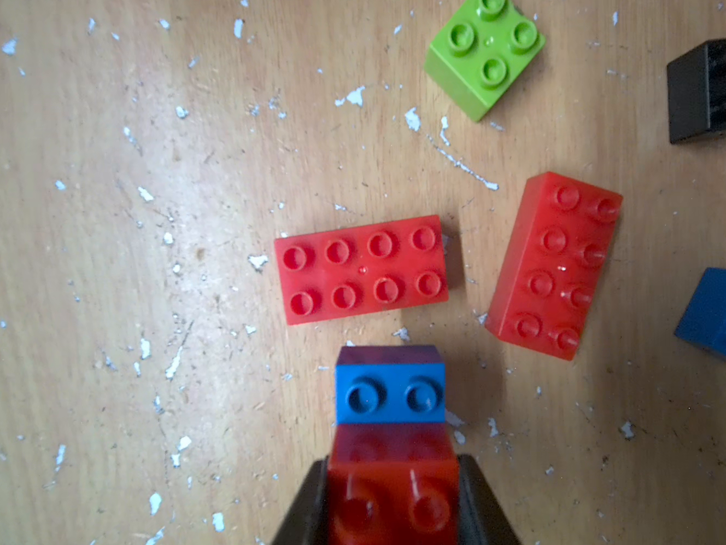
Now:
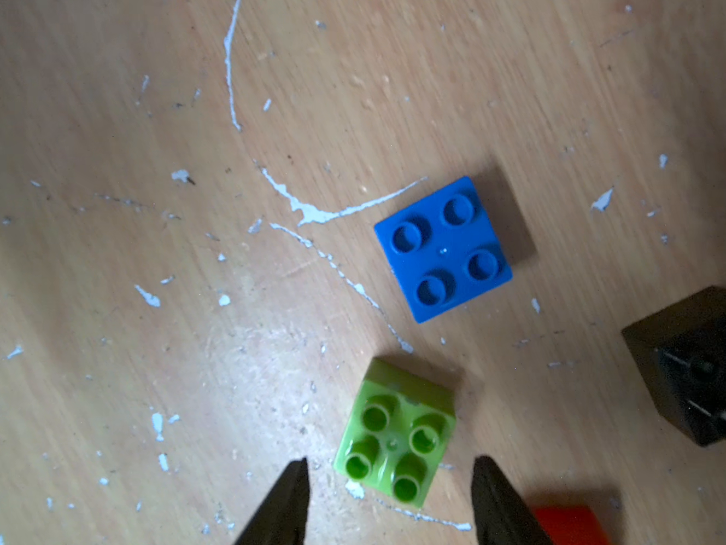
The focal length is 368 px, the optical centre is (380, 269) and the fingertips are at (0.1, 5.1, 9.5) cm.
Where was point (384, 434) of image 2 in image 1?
[487, 27]
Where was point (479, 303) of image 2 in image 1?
out of view
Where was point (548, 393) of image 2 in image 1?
[598, 95]
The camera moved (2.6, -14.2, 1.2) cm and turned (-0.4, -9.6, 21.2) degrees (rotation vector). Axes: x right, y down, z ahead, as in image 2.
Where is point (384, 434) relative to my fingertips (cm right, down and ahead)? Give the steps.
In image 1: (487, 27)
Lens distortion: small
With the camera's turn undone = (487, 27) rotated by (0.4, 9.6, -21.2) degrees = (454, -22)
Shift in y = -22 - 434 = -456 px
Pixels from centre = -22 - 269 = -291 px
Depth = (focal length * move down - pixels from centre * move ahead) / shift = (368 * (-14.2) - (-291) * 1.2) / (-456) = (-5225.6 - (-349.2)) / (-456) = -4876.4 / (-456) = 10.7 cm
Right of the camera: about 0.1 cm
Down from the camera: about 4.5 cm
Offset = (right, down, depth) - fingertips = (0.1, 4.5, 10.7) - (0.1, 5.1, 9.5) = (0.0, -0.6, 1.2) cm
Would the fingertips close on that exact spot? maybe
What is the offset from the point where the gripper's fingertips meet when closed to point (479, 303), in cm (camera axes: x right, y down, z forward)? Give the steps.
In image 1: out of view, so can't triangulate
Depth by eye: about 12.7 cm
Right of the camera = (x - centre x) * depth / focal length = (479 - 380) * 12.7 / 368 = 3.4 cm
Down from the camera = (y - centre y) * depth / focal length = (303 - 269) * 12.7 / 368 = 1.2 cm
Offset = (right, down, depth) - fingertips = (3.4, 1.2, 12.7) - (0.1, 5.1, 9.5) = (3.3, -3.9, 3.2) cm
Would the fingertips close on that exact spot? no
